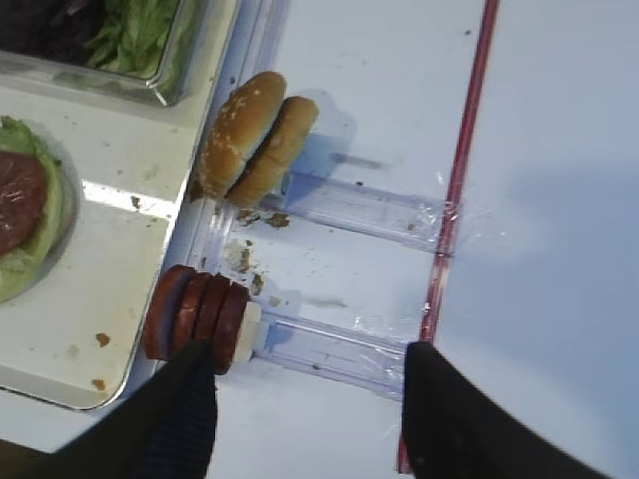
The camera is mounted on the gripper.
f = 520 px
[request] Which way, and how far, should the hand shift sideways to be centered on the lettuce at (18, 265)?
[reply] Roughly 20.3 centimetres to the left for the lettuce at (18, 265).
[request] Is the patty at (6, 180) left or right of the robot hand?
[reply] Left, as far as I can tell.
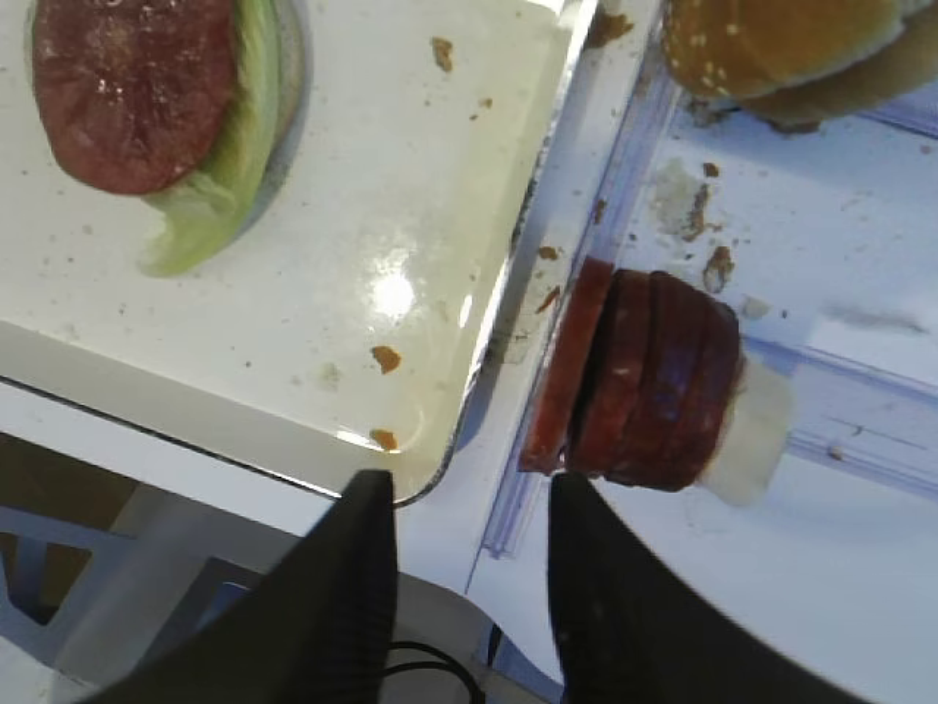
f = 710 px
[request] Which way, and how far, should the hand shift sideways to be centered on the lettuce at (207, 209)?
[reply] Roughly 8.3 centimetres to the left for the lettuce.
